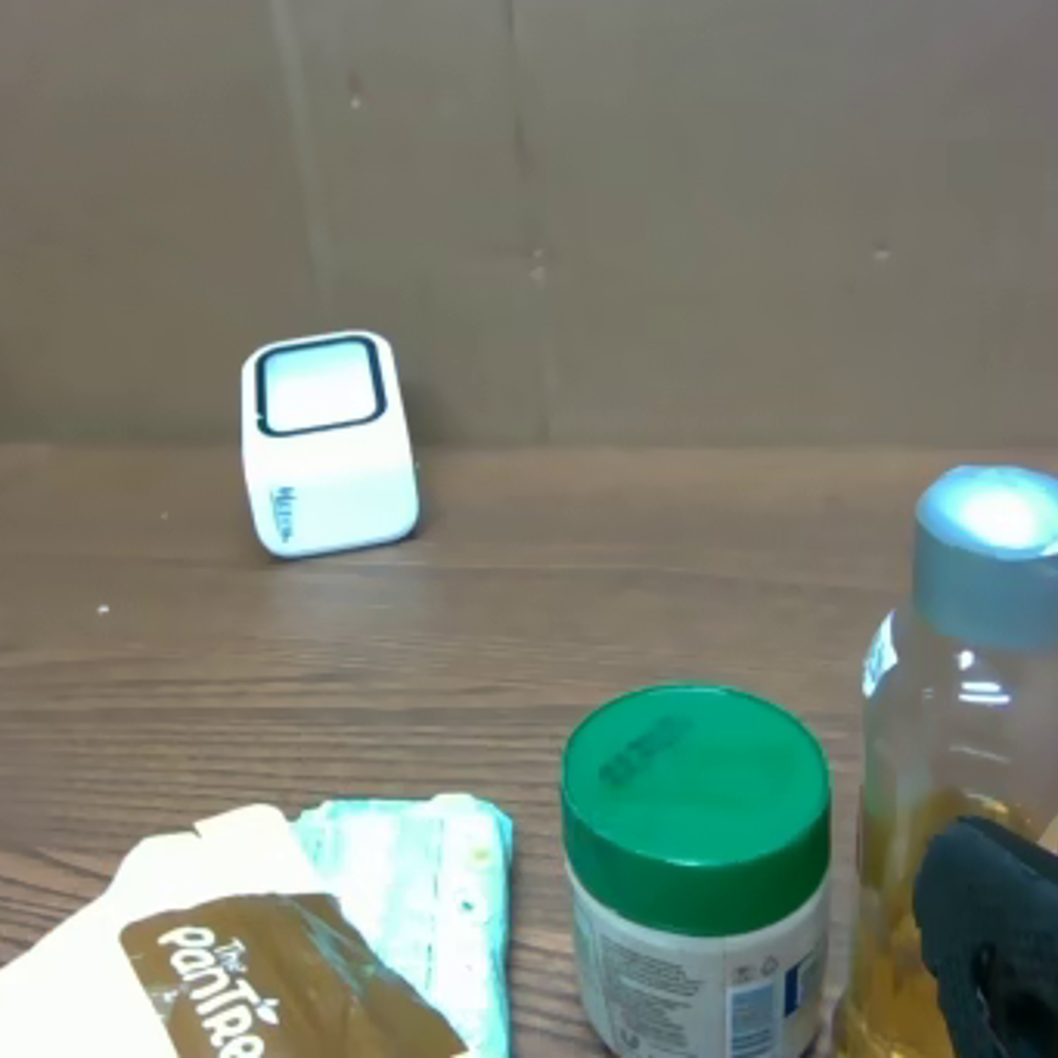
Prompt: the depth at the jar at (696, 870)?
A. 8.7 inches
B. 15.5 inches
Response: A. 8.7 inches

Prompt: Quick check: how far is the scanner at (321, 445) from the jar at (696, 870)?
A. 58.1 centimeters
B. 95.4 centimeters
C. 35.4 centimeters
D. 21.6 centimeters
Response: C. 35.4 centimeters

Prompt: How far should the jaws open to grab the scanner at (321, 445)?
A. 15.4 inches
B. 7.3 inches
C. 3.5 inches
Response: C. 3.5 inches

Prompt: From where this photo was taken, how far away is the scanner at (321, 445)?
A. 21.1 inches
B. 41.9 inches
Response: A. 21.1 inches

